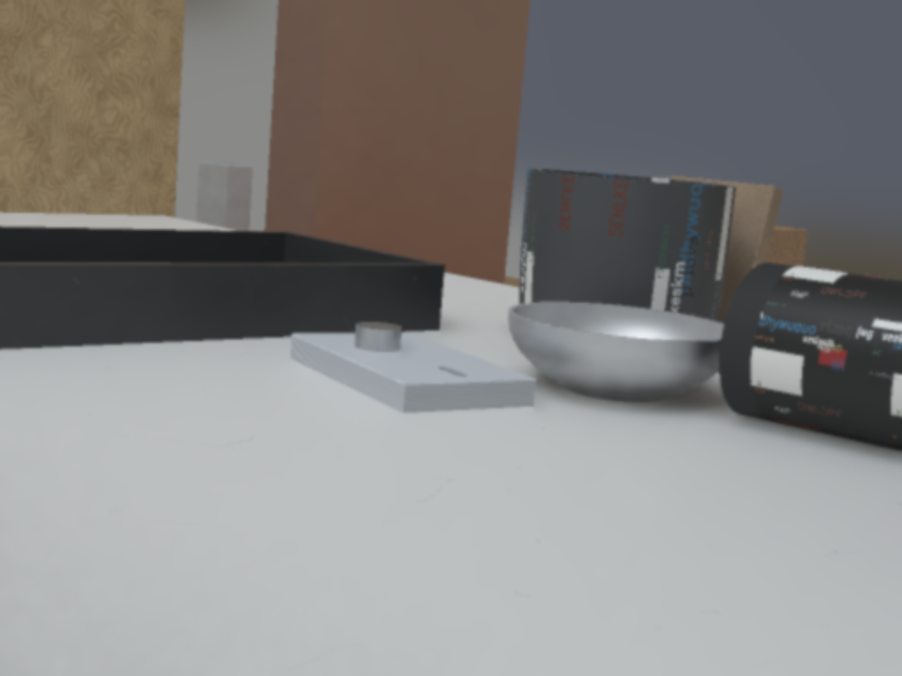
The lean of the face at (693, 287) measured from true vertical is 2 degrees.
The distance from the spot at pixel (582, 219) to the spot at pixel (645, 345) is 13.9 centimeters.
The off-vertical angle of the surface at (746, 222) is 13 degrees.
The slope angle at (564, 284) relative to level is 87 degrees.
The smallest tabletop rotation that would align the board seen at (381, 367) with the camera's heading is 32 degrees.
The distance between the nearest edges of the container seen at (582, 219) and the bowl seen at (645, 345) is 1.7 centimeters.
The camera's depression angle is 9 degrees.
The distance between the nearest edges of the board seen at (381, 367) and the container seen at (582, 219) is 8.4 centimeters.
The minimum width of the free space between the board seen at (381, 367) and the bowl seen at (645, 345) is 1.4 centimeters.
